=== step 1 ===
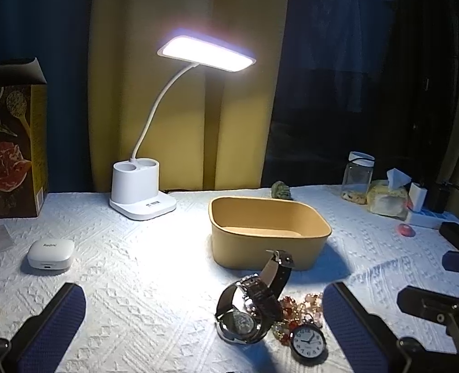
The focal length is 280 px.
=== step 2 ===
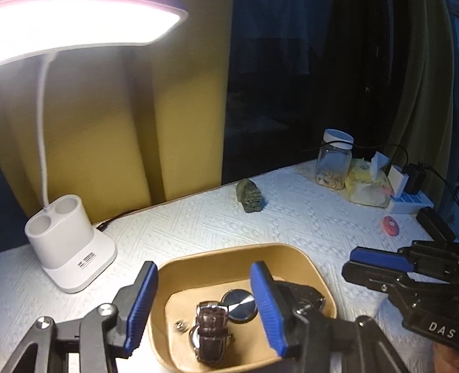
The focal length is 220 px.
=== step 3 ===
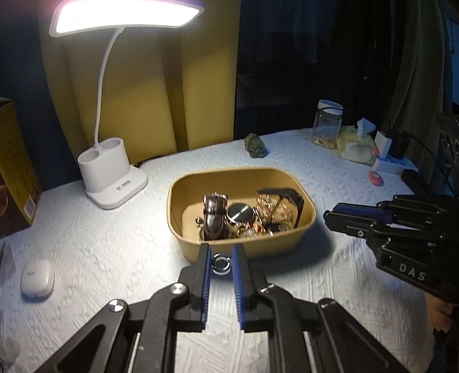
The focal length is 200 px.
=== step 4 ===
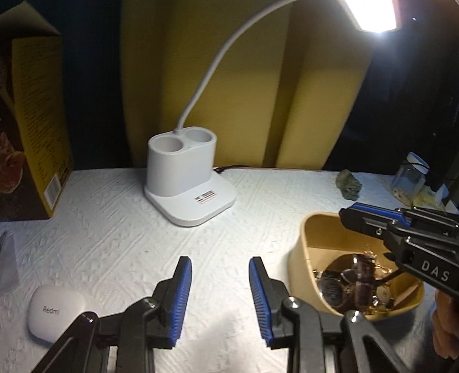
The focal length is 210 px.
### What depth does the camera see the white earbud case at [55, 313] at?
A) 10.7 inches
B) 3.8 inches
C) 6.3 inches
B

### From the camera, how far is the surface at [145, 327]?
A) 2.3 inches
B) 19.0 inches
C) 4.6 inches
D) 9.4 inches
A

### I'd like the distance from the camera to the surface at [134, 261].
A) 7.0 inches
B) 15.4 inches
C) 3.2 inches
A

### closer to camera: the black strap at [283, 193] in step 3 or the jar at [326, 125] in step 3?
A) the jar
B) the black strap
B

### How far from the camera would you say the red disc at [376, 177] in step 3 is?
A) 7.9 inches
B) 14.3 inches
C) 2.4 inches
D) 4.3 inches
B

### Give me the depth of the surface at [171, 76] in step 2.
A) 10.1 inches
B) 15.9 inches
A

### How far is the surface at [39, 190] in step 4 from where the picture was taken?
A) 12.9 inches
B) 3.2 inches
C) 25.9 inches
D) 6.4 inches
D

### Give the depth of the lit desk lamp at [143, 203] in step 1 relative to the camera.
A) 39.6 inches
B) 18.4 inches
B

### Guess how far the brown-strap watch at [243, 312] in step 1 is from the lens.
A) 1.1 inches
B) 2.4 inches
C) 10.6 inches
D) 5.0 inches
C

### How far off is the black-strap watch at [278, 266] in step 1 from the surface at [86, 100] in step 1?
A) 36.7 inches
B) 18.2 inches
B

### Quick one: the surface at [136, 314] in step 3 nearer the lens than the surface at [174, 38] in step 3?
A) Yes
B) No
A

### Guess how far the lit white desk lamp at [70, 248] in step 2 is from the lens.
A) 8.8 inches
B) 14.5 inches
A

